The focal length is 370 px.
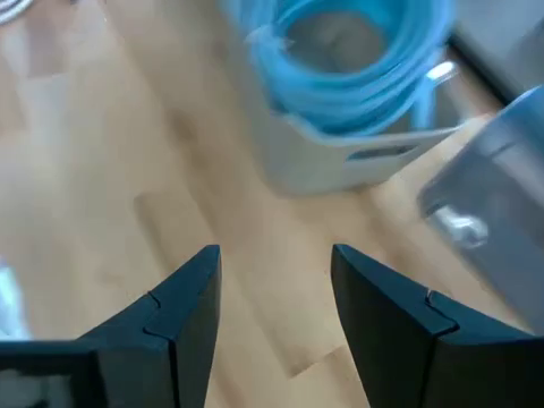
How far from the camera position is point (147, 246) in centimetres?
24.4

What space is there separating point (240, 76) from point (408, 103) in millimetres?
135

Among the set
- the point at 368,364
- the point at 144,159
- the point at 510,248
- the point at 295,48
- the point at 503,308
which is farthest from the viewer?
the point at 295,48

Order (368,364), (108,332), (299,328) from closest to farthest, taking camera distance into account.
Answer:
1. (108,332)
2. (368,364)
3. (299,328)

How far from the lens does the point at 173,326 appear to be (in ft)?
0.201

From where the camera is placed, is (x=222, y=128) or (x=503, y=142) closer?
(x=222, y=128)

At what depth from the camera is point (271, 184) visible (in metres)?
0.291

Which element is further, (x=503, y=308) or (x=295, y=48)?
(x=295, y=48)

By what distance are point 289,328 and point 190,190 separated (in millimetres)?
120

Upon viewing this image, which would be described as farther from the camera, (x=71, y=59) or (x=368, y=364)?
(x=71, y=59)

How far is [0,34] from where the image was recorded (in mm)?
289

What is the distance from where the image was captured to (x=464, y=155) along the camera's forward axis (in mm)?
283

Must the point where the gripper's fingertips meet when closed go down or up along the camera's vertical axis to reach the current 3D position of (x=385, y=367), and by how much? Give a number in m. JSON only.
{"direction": "down", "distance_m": 0.017}

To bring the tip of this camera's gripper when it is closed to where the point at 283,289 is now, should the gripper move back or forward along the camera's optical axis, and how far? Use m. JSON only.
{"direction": "forward", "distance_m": 0.148}

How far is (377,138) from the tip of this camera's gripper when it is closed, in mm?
155

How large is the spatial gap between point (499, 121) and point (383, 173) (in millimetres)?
95

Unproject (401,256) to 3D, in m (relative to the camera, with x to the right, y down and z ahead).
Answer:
(0.102, 0.042, 0.299)

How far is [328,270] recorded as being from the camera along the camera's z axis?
0.274 meters

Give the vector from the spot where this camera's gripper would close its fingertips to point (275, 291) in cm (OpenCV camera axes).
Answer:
(-0.1, 4.2, 14.6)

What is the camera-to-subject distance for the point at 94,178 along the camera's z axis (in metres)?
0.255

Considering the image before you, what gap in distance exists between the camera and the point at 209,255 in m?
0.098

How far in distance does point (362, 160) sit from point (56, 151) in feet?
0.719

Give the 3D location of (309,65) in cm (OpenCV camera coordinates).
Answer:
(3.7, -13.9, 37.2)

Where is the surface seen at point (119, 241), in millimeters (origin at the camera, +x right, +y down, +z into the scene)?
(-102, 25, 240)

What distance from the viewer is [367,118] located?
266mm

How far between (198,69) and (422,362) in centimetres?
31.8

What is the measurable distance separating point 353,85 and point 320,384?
0.663 feet
